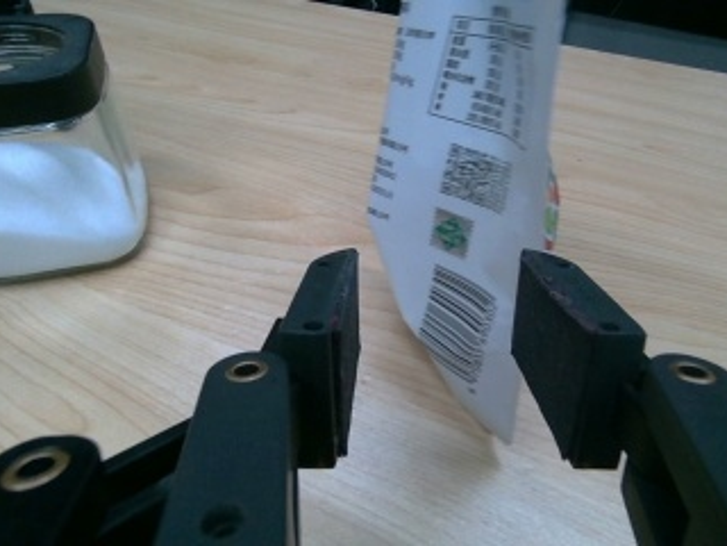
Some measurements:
> depth from camera for pixel <182, 23>
Measure in millimetres. Roughly is fine.
463
> distance from camera to pixel <609, 403> (millimetres)? Roughly is fine.
73
> I want to know how far pixel <257, 244> is from the camera. Measure in millimetres. Roughly is fine.
230
> Between pixel <609, 403> and pixel <478, 217>, what's the distance (millimetres)? Roughly is fine.
73
> distance camera pixel <487, 485>
Measure in millimetres. Roughly is fine.
145
> Give me the depth of pixel <478, 217>. Measure in millimetres. Roughly is fine.
136
> Find the distance between pixel <498, 358> and the camera. Measure in millimetres. Roughly is fine.
140
